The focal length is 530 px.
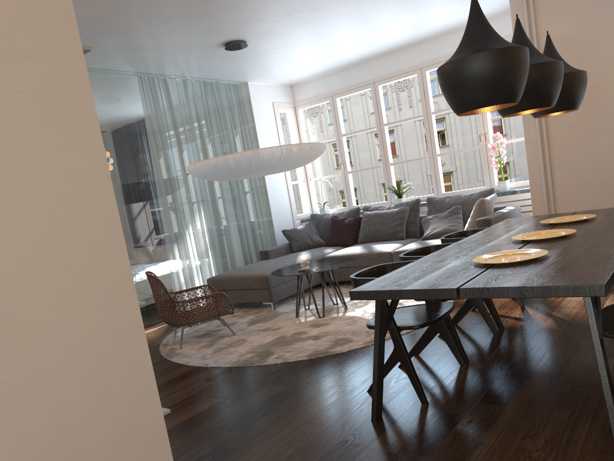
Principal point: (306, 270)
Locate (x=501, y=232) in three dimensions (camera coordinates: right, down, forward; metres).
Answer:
(1.36, -0.27, 3.71)

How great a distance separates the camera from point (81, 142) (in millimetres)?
899

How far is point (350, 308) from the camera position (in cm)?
516

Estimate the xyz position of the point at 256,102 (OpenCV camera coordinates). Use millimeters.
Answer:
(-692, -2320, 7325)

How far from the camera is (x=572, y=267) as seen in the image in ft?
7.28

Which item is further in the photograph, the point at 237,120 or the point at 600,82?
the point at 237,120

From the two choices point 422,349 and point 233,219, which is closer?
point 422,349

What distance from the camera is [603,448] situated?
2.07 metres

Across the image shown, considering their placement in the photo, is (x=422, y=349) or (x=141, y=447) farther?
(x=422, y=349)

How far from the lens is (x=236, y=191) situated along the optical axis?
22.7 ft

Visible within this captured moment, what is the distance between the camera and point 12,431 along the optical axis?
2.59ft

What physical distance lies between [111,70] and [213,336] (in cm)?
302

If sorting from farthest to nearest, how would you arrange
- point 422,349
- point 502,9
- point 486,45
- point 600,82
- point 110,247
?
point 502,9
point 600,82
point 422,349
point 486,45
point 110,247

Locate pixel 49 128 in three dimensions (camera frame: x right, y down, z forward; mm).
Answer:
(-416, -229, 856)

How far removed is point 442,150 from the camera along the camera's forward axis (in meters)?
61.4

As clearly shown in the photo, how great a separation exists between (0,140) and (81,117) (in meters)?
0.15

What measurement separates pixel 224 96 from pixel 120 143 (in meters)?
1.78

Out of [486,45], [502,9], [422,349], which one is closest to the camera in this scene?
[486,45]

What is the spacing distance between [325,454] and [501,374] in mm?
1170

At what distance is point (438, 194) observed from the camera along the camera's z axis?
691 centimetres

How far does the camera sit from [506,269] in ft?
7.93

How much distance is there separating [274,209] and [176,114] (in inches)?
76.3

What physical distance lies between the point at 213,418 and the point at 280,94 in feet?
19.0
